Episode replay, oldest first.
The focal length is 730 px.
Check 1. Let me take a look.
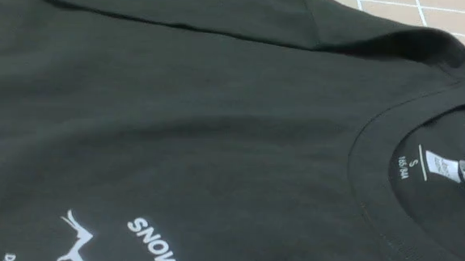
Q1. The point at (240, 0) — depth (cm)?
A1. 52.3 cm

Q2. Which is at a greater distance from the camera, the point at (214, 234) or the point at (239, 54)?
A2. the point at (239, 54)

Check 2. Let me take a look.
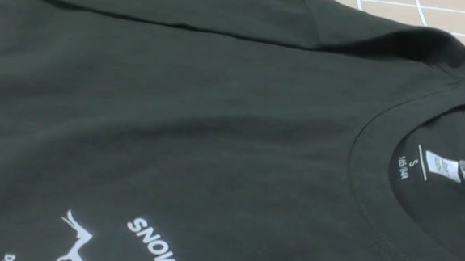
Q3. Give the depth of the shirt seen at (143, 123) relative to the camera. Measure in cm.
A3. 39.0 cm

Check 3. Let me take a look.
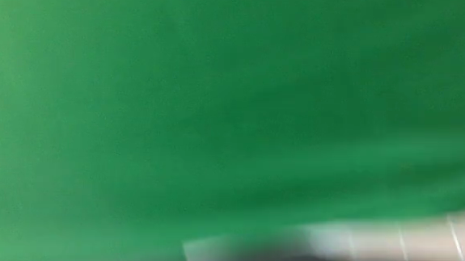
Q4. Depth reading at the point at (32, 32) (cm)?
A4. 63.9 cm

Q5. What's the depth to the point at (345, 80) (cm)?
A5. 63.1 cm

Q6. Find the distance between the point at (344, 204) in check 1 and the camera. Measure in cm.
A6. 35.6 cm

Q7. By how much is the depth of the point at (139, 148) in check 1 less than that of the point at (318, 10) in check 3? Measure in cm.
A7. 22.9 cm

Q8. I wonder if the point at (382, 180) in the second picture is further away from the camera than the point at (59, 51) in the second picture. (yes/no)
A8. no

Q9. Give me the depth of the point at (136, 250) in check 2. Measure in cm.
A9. 31.6 cm

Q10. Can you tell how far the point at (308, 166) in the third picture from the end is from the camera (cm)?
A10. 37.8 cm

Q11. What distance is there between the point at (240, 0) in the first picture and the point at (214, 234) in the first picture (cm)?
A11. 23.8 cm

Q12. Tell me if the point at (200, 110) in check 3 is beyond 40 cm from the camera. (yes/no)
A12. yes

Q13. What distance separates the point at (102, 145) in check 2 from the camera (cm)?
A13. 37.1 cm

